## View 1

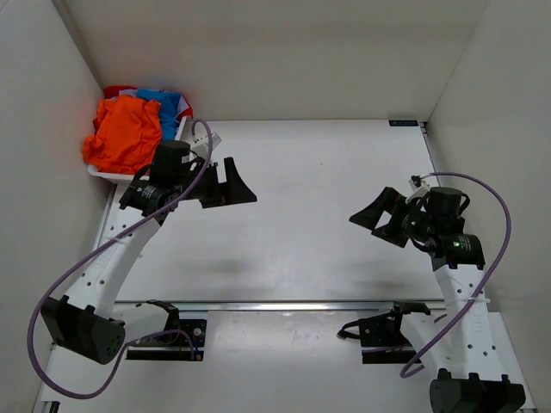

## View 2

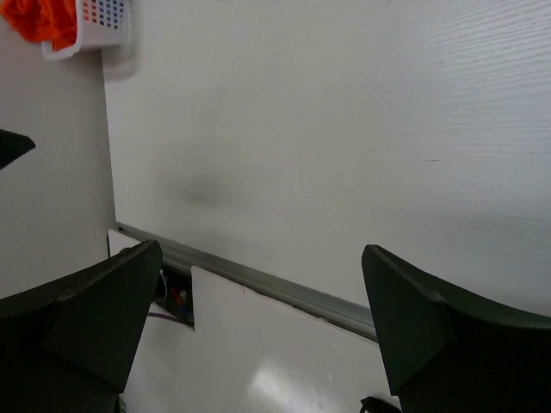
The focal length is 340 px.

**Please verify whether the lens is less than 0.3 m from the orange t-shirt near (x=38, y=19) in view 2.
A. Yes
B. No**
B. No

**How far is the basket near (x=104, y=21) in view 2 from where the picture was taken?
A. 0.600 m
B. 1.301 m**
A. 0.600 m

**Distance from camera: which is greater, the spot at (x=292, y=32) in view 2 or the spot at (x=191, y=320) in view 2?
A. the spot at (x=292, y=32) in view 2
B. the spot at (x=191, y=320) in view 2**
B. the spot at (x=191, y=320) in view 2

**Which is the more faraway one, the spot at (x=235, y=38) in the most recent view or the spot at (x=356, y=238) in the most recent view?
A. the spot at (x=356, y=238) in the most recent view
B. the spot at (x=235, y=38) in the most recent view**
B. the spot at (x=235, y=38) in the most recent view

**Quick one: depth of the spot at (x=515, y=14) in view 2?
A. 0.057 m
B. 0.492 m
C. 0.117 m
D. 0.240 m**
D. 0.240 m

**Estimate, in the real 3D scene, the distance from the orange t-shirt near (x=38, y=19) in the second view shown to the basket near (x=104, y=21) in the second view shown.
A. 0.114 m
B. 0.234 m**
B. 0.234 m

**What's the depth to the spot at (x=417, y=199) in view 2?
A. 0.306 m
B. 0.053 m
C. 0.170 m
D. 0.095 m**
A. 0.306 m

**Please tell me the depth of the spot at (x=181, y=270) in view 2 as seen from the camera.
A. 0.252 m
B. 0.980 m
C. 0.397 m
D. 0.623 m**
D. 0.623 m

